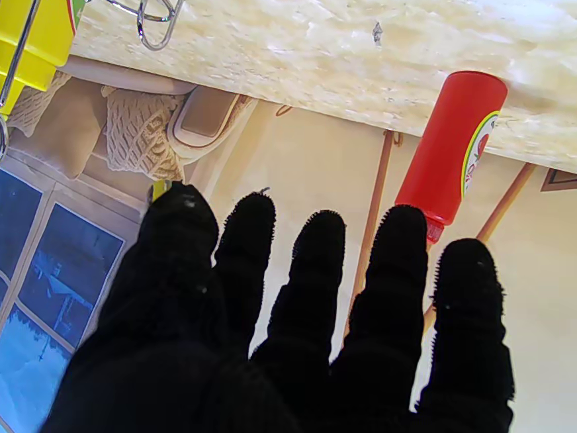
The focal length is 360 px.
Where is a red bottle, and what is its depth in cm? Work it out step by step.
Pixel: (451, 142)
Edge pixels: (419, 142), (475, 166)
Apparent size = sqrt((475 - 419)**2 + (166 - 142)**2) = 61 px
Actual size ~ 4.5 cm
Depth = focal length * actual size / apparent size = 360 * 4.5 / 61 = 26.6 cm
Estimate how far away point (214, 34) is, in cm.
39.2
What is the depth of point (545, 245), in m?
0.415
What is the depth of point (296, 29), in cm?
31.2
